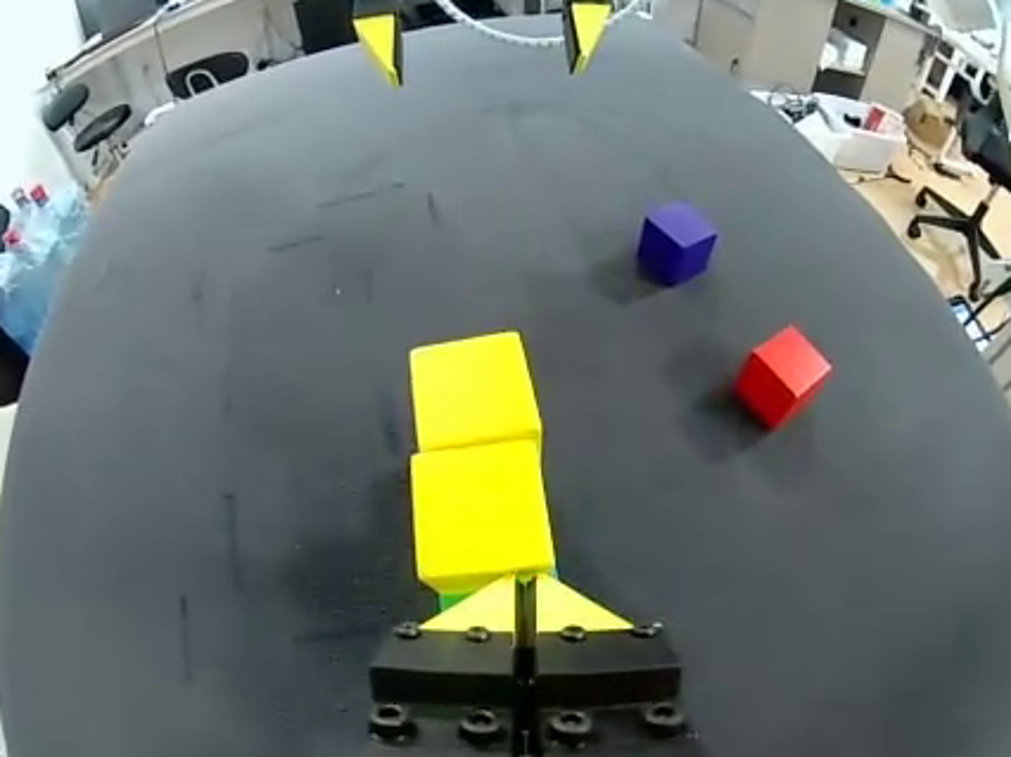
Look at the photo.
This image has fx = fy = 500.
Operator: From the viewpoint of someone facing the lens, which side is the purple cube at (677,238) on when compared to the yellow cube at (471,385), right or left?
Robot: left
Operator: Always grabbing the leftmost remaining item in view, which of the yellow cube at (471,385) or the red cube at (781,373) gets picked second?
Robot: the red cube
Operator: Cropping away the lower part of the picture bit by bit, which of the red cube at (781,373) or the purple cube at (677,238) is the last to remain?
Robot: the purple cube
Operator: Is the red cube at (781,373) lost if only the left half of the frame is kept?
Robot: yes
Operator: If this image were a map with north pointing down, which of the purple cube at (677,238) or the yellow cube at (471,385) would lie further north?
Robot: the yellow cube
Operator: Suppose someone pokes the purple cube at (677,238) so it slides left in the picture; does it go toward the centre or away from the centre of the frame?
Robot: toward the centre
